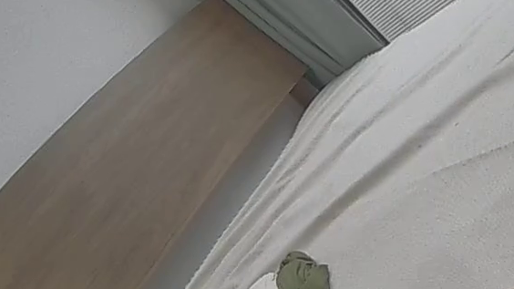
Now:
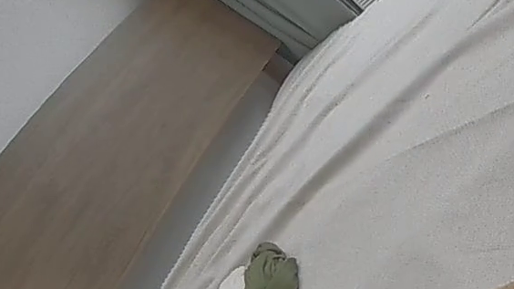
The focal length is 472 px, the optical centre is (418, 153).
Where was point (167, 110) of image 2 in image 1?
[197, 124]
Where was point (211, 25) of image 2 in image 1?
[243, 46]
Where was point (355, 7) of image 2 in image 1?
[382, 39]
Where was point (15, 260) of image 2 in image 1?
[42, 255]
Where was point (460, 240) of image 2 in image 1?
[488, 247]
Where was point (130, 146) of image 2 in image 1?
[160, 156]
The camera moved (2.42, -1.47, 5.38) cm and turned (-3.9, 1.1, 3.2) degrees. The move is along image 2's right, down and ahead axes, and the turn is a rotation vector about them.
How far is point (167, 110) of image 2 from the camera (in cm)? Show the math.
Match in image 1: (197, 124)
Lens distortion: too large to triangulate
Estimated depth: about 112.4 cm
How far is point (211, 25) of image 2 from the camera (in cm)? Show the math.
Match in image 1: (243, 46)
Lens distortion: too large to triangulate
Estimated depth: about 128.6 cm
